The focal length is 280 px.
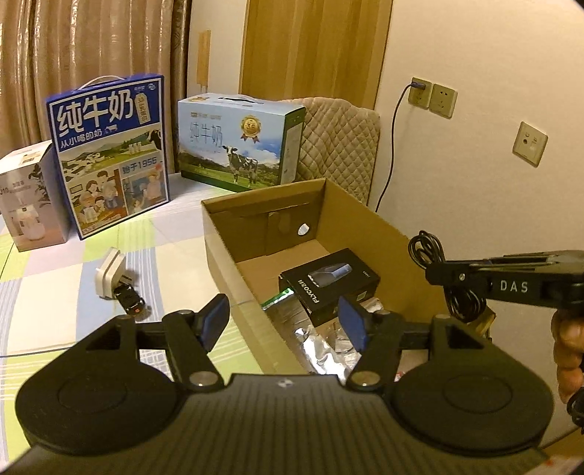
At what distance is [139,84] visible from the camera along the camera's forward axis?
38.3cm

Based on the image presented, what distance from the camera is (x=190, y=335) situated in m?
0.082

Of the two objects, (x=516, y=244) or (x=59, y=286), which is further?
(x=516, y=244)

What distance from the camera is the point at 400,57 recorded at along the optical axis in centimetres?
73.2

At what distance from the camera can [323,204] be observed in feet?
1.586

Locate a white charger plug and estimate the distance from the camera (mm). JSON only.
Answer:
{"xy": [108, 272], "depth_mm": 328}

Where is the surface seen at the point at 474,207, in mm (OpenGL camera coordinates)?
(534, 84, -679)

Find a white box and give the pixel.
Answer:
(26,198)

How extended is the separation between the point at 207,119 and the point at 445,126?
66.8 centimetres

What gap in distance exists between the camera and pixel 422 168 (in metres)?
0.809

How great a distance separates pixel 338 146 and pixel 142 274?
2.246 feet

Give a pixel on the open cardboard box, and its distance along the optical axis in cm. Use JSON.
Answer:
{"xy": [361, 216], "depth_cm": 40.9}

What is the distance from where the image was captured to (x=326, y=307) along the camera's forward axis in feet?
1.167

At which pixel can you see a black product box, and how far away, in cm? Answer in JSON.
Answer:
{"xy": [329, 283], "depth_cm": 38.1}

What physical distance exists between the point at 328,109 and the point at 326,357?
71.1cm

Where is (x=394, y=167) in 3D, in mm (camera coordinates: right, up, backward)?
(364, 245, -910)

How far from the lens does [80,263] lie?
15.40 inches

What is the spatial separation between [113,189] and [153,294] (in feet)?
0.769

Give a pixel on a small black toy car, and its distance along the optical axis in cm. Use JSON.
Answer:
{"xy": [132, 303], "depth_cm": 33.5}

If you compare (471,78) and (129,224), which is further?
(471,78)

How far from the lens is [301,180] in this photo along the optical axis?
2.655 ft

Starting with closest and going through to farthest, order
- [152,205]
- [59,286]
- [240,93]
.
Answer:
1. [59,286]
2. [152,205]
3. [240,93]
